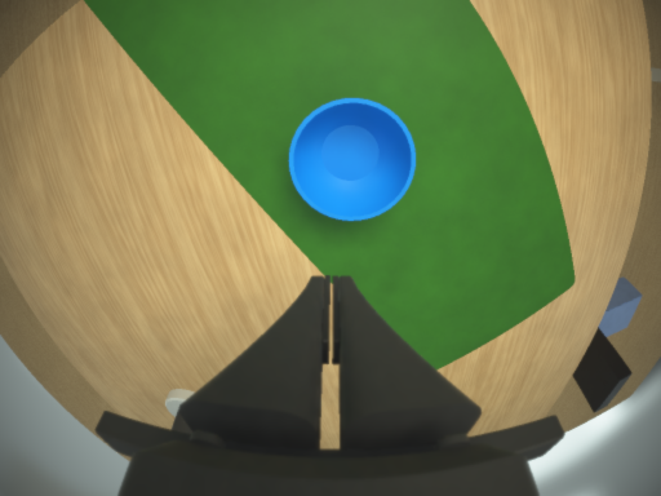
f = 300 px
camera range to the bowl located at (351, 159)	215 mm
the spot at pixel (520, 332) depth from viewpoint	318 mm
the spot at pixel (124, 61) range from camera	170 mm
